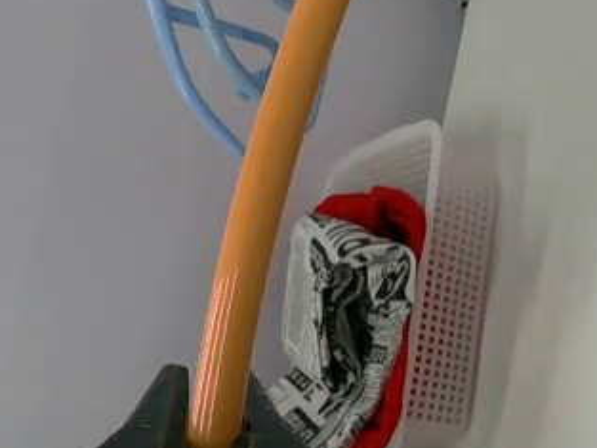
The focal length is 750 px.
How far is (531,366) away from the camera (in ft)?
2.307

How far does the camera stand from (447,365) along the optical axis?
73.8 cm

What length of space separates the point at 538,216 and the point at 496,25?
10.41 inches

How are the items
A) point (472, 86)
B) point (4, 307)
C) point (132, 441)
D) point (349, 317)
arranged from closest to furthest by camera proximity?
point (132, 441) < point (349, 317) < point (4, 307) < point (472, 86)

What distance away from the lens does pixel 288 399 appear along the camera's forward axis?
823 mm

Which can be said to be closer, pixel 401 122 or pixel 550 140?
pixel 550 140

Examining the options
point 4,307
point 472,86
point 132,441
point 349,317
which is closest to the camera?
point 132,441

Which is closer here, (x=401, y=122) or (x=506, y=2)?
(x=506, y=2)

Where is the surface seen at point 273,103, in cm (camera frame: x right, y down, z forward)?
(-0.3, -1.6, 10.0)

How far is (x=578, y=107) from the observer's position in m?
0.735

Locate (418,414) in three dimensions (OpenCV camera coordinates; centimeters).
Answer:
(11.3, 18.1, 71.1)

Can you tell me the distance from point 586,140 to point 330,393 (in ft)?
1.103

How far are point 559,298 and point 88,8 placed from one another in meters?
0.597

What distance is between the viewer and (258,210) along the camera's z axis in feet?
0.323

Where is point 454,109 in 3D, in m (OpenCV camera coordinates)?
(0.186, -0.137, 0.932)

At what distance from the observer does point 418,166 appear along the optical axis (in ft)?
2.604

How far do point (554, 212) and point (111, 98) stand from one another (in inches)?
19.67

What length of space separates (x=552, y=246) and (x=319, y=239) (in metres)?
0.219

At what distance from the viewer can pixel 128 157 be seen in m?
0.880

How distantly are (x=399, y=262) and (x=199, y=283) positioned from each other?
32.5cm

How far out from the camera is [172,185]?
901mm

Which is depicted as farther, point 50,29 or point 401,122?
point 401,122

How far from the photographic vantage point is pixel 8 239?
0.826m
